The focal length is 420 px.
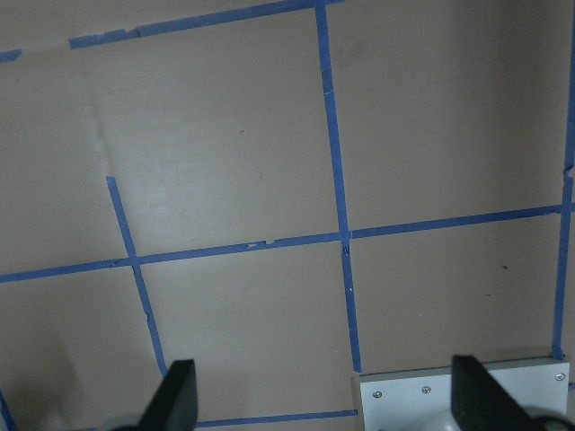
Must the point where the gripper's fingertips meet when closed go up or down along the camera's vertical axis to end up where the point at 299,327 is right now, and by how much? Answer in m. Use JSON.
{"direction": "down", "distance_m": 0.079}

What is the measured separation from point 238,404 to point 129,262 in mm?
238

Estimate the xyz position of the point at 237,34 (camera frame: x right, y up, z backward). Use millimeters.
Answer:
(-50, 176, -406)

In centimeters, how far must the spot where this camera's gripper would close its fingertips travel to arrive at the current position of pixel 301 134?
31.0

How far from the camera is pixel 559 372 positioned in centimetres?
50.7

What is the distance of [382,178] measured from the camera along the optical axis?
0.45 meters

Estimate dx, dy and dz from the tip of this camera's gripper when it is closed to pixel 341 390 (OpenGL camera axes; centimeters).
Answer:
(5.6, -16.8, -38.0)

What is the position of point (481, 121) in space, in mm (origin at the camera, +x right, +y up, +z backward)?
(194, 95, -423)

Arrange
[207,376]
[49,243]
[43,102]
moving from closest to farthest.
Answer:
1. [43,102]
2. [49,243]
3. [207,376]

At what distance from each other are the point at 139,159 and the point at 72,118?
0.261 feet

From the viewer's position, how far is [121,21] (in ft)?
1.33

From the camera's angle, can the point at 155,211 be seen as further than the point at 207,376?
No

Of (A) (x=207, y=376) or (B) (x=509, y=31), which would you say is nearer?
(B) (x=509, y=31)

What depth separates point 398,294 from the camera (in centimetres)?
49.2

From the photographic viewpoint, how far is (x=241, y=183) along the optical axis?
0.46 metres

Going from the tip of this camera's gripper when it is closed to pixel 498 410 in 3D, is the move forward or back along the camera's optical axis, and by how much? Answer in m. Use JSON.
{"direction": "back", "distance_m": 0.049}

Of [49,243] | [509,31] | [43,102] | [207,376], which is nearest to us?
[509,31]

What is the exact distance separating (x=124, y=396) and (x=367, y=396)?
0.32 meters

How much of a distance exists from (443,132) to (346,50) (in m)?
0.13

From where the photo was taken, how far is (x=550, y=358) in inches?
20.09

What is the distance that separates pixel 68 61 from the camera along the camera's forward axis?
42.0 cm

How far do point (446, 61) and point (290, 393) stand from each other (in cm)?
43.5

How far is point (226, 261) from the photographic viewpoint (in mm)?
487

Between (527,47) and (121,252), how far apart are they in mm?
480

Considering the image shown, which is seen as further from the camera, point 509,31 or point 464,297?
point 464,297

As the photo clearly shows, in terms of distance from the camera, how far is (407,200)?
454mm

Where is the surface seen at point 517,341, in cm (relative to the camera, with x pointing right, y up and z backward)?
(27.6, -15.3, -50.6)
